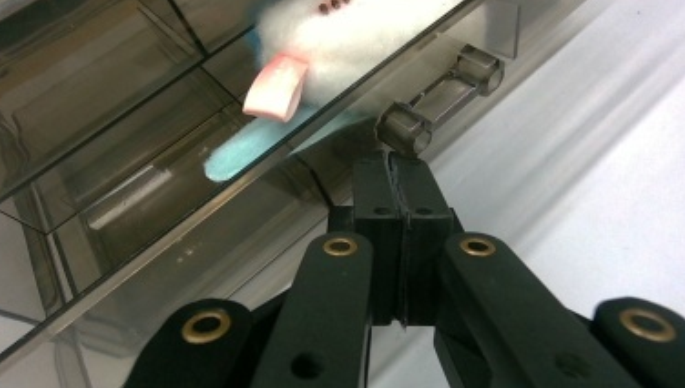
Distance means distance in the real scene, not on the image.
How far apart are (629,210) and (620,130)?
0.114ft

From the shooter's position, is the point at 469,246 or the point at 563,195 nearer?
the point at 469,246

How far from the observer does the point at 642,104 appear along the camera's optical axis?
144 mm

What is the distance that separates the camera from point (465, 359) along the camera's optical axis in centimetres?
7.3

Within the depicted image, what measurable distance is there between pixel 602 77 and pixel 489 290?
0.455 ft

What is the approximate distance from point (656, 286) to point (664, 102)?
75 mm

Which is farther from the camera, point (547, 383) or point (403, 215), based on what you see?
point (403, 215)

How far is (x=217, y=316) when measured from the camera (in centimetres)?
6.3

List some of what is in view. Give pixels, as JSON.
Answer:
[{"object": "white fluffy plush toy", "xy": [356, 30]}]

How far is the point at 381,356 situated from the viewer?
119 millimetres

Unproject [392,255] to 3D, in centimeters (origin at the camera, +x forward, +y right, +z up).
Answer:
(8.4, 1.1, -1.3)

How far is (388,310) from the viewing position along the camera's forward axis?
0.087 metres

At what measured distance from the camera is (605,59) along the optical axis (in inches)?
6.33

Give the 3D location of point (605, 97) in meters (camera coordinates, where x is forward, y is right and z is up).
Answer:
(0.150, 0.103, 0.038)

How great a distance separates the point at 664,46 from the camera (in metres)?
0.157

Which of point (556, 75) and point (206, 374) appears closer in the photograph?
point (206, 374)

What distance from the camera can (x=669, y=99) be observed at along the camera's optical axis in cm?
14.2

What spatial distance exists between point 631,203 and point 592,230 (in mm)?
16
